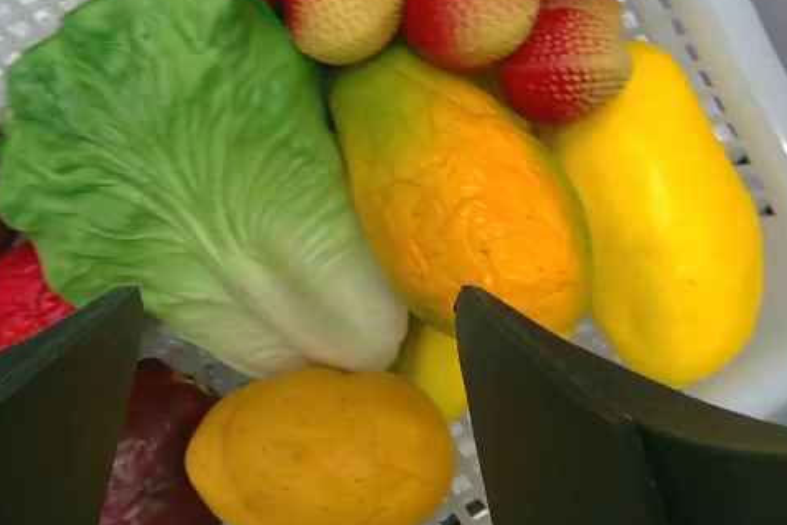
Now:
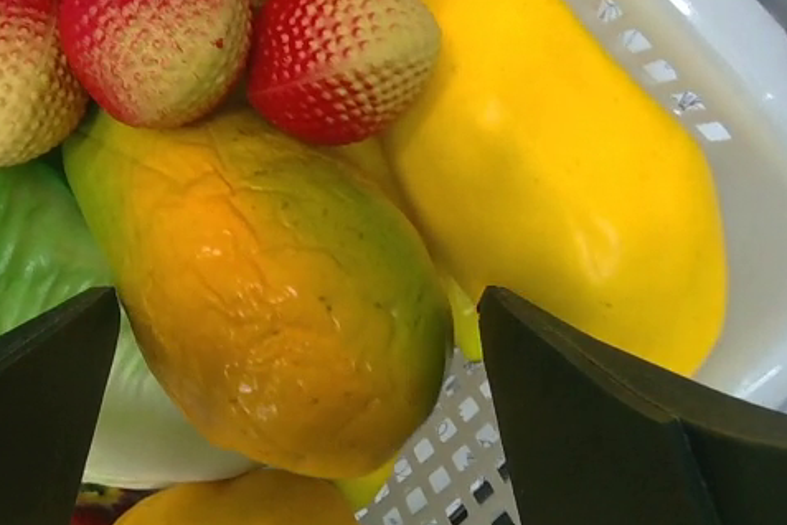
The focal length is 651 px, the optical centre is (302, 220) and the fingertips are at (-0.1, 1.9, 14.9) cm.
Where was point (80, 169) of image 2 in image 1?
[364, 83]
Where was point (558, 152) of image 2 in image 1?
[676, 177]
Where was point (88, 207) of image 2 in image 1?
[362, 112]
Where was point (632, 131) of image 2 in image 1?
[723, 181]
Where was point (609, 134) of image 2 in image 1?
[709, 177]
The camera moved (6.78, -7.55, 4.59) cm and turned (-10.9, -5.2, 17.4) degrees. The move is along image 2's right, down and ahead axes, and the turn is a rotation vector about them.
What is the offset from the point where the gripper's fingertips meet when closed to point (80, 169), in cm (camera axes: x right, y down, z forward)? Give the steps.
Match in image 1: (364, 83)
Lens distortion: small
Without the rotation = (364, 83) rotated by (10.9, 5.2, -17.4) degrees = (362, -77)
Disparity in x = 362 - 80 = 282 px
Pixels from centre = 362 - 302 = 60 px
Depth = (focal length * move right - pixels from centre * move ahead) / disparity = (651 * 6.78 - 60 * 4.59) / 282 = (4413.78 - 275.4) / 282 = 4138.38 / 282 = 14.7 cm
Right of the camera = (x - centre x) * depth / focal length = (80 - 302) * 14.7 / 651 = -5.0 cm
Down from the camera = (y - centre y) * depth / focal length = (169 - 220) * 14.7 / 651 = -1.2 cm
From the fingertips = (right, down, depth) - fingertips = (-5.0, -1.2, 14.7) - (-0.1, 1.9, 14.9) = (-4.9, -3.1, -0.2) cm
Between the fingers? no
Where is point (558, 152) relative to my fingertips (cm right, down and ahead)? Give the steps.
Match in image 1: (676, 177)
Lens distortion: small
Without the rotation = (676, 177) rotated by (10.9, 5.2, -17.4) degrees = (726, -89)
Disparity in y = -89 - 152 = -241 px
Pixels from centre = -89 - 220 = -309 px
Depth = (focal length * move down - pixels from centre * move ahead) / disparity = (651 * (-7.55) - (-309) * 4.59) / (-241) = (-4915.05 - (-1418.31)) / (-241) = -3496.74 / (-241) = 14.5 cm
Right of the camera = (x - centre x) * depth / focal length = (558 - 302) * 14.5 / 651 = 5.7 cm
Down from the camera = (y - centre y) * depth / focal length = (152 - 220) * 14.5 / 651 = -1.5 cm
From the fingertips = (right, down, depth) - fingertips = (5.7, -1.5, 14.5) - (-0.1, 1.9, 14.9) = (5.8, -3.4, -0.4) cm
Between the fingers? no
